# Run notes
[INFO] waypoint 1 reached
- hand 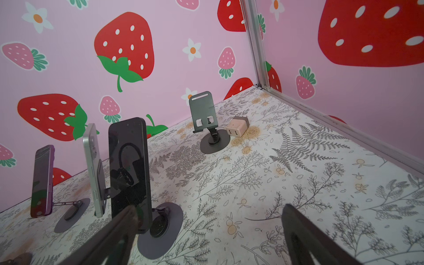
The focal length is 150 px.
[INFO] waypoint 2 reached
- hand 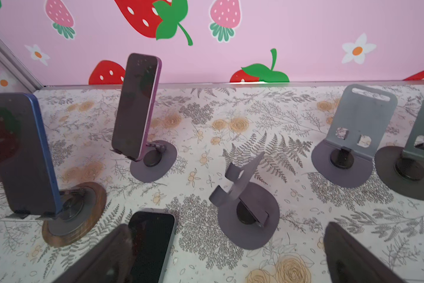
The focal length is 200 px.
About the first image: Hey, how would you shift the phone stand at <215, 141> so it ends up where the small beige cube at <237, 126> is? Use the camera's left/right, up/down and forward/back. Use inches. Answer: Right: 2.0in / up: 1.4in / back: 1.0in.
